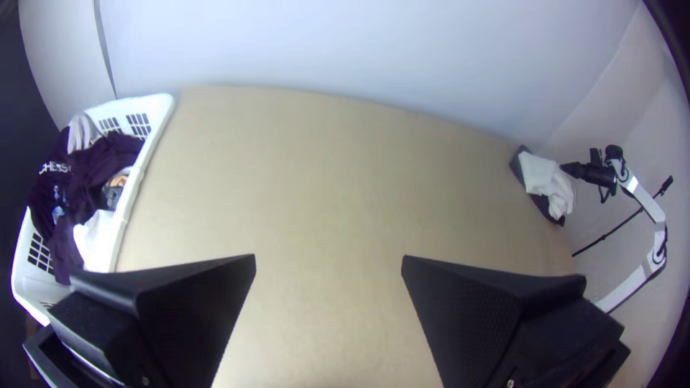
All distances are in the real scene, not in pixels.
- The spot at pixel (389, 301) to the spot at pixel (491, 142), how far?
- 65.4 centimeters.
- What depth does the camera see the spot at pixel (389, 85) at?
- 67.4 centimeters.
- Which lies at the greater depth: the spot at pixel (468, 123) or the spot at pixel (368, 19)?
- The spot at pixel (468, 123).
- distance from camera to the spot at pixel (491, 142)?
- 68.0 centimeters.
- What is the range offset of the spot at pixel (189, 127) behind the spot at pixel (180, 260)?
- 13.1 centimeters.
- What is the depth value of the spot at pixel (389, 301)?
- 35.2 centimeters.
